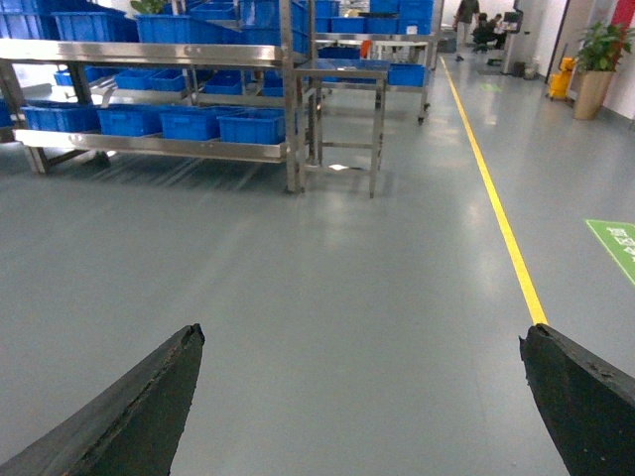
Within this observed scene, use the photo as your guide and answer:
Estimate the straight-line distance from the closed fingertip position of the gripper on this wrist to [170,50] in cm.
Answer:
249.3

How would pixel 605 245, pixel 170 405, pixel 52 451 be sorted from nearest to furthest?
1. pixel 52 451
2. pixel 170 405
3. pixel 605 245

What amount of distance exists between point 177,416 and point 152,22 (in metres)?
2.63

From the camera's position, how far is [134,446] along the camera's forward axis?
7.0cm

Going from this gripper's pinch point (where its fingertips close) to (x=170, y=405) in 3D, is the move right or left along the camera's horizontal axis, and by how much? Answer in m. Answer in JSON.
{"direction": "left", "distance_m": 0.041}

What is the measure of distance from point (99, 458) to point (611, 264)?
7.798 ft

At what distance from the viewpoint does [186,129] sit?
8.120 feet

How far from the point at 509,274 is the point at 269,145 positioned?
1.49m

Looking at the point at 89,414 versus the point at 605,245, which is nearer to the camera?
the point at 89,414

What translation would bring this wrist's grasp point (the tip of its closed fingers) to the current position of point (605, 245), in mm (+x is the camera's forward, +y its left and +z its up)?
(1998, -1487, 34)

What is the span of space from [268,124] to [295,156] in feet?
0.91

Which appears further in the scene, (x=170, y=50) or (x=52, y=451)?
(x=170, y=50)

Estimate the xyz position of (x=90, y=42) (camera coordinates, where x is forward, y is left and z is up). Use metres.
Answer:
(2.237, 1.320, 1.165)

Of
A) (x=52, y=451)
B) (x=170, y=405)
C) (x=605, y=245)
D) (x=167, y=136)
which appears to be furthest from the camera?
(x=167, y=136)

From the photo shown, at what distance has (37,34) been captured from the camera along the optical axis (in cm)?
234.2

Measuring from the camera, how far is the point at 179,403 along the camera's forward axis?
0.09 m

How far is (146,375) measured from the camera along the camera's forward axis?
7.8cm

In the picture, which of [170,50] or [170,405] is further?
[170,50]

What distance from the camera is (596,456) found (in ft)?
0.25

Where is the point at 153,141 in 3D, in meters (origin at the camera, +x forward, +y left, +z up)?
(2.490, 1.073, 0.668)

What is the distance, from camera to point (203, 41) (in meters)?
2.34

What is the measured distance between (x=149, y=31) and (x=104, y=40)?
10.48 inches

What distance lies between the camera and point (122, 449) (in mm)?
66

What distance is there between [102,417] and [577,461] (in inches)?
3.62

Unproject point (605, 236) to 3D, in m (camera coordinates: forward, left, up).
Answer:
(2.187, -1.559, 0.061)

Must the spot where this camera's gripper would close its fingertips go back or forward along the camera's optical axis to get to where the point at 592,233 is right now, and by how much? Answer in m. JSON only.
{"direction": "forward", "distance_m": 2.118}

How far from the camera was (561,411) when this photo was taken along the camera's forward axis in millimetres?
85
